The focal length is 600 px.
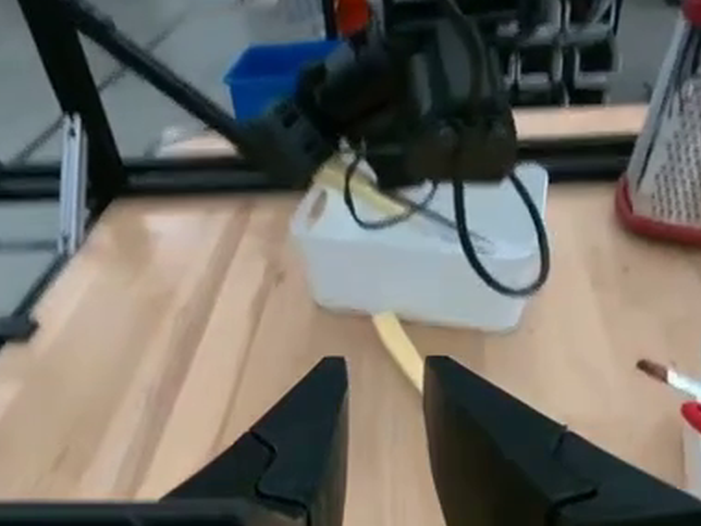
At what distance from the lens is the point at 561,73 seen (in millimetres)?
2231

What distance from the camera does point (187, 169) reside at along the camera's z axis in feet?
2.399

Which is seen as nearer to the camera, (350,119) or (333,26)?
(350,119)

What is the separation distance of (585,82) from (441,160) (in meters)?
2.146

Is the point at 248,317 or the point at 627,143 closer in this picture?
the point at 248,317

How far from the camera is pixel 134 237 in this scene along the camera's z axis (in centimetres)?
65.4

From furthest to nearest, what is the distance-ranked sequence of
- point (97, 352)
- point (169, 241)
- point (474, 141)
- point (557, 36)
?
point (557, 36)
point (169, 241)
point (97, 352)
point (474, 141)

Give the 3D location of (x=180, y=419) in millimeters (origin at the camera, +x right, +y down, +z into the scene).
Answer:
(-129, 118, 442)

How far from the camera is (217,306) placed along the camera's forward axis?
1.788 ft

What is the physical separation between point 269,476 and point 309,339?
442mm

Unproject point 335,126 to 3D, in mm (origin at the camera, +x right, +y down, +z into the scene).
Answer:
(-10, -91, 403)

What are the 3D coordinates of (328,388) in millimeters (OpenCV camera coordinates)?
(-3, 18, 88)

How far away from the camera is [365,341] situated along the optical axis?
1.615ft

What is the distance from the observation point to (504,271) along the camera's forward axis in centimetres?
43.6

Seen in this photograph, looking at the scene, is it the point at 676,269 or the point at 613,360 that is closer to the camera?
the point at 613,360

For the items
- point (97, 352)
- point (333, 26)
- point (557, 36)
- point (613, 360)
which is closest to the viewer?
point (613, 360)

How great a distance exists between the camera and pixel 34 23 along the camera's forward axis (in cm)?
59.4

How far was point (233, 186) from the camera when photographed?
0.700 m

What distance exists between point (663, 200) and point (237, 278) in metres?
0.393

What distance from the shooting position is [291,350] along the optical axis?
0.492 m

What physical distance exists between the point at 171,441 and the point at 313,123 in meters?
0.249

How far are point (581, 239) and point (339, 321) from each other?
0.804 ft

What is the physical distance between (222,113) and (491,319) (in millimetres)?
362
